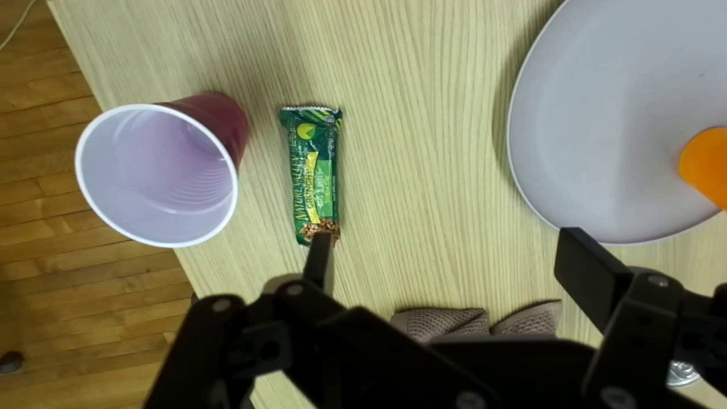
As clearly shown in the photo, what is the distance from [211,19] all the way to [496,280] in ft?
1.19

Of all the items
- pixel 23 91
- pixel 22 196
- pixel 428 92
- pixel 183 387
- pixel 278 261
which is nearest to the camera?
pixel 183 387

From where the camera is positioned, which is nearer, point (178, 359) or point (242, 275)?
point (178, 359)

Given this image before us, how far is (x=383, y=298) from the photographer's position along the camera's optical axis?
0.44 meters

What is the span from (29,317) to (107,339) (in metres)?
0.23

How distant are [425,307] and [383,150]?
185 millimetres

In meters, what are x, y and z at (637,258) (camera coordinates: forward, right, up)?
(0.435, 0.283, -0.061)

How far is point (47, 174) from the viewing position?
3.643ft

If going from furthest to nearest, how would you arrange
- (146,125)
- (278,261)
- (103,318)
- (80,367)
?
1. (80,367)
2. (103,318)
3. (278,261)
4. (146,125)

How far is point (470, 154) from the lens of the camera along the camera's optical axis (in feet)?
1.23

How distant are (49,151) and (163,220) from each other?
1.07 meters

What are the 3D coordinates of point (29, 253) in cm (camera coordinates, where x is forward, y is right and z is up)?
(121.4, -99.0, -15.8)

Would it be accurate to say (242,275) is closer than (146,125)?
No

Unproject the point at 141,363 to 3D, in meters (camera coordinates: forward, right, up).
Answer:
(1.418, -0.772, -0.561)

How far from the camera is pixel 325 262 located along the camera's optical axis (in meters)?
0.13

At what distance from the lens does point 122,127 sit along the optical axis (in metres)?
0.26

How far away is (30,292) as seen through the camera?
4.169 ft

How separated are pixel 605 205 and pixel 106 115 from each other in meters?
0.41

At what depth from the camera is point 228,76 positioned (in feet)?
1.10

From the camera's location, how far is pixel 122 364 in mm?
1414

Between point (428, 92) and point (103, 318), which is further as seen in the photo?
point (103, 318)

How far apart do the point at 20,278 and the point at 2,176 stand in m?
0.34

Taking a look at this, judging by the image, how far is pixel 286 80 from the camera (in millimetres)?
340
